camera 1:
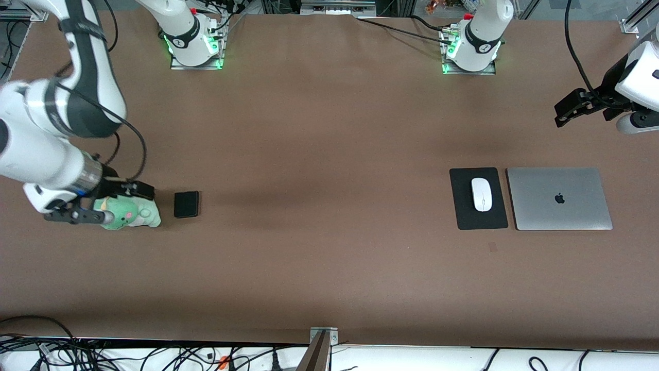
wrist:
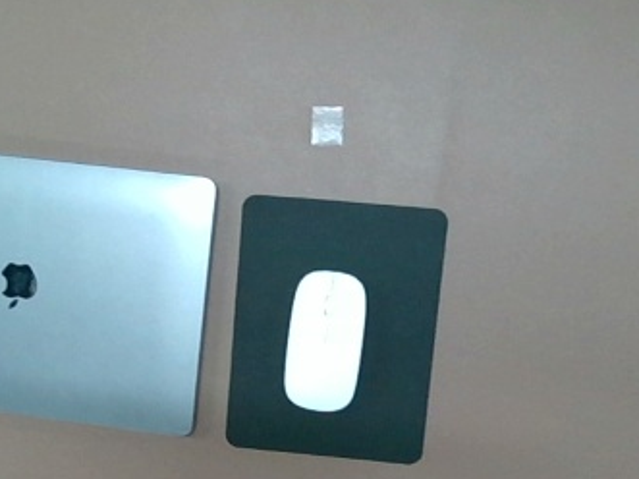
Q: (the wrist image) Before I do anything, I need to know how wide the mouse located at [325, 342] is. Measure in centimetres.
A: about 5.9 centimetres
